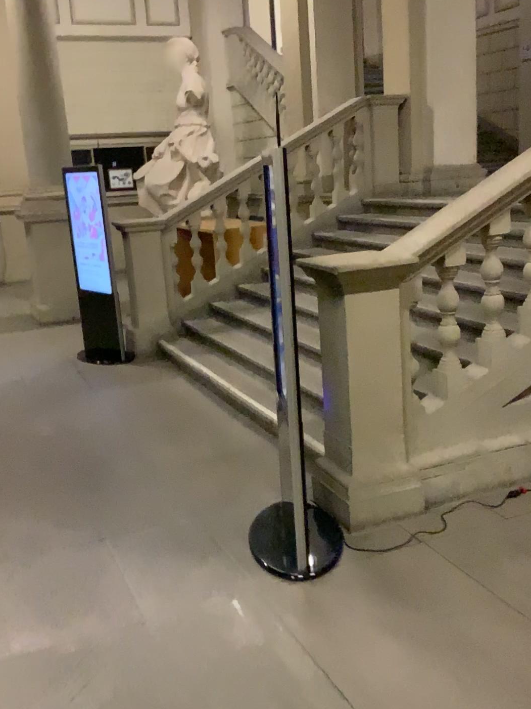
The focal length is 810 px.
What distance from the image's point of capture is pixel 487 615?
122 inches

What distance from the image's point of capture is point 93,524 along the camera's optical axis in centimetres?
414

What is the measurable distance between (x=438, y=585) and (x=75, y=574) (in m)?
1.60

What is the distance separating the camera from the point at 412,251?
3805 millimetres

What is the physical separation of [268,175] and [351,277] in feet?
2.04

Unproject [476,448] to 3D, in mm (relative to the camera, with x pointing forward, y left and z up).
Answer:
(4203, -1108, -495)

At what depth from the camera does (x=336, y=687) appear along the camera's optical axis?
108 inches

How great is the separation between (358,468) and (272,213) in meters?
1.29

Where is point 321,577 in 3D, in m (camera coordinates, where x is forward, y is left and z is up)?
(3.47, -0.24, -0.96)

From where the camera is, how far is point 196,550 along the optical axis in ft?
12.4

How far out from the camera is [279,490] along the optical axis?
170 inches

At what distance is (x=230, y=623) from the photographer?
318 centimetres

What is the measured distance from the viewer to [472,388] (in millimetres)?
4209

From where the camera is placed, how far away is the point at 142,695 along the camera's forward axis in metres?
2.78

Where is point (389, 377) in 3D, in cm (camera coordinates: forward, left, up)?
(385, -59, -11)

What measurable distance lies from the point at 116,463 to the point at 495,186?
2.71 meters
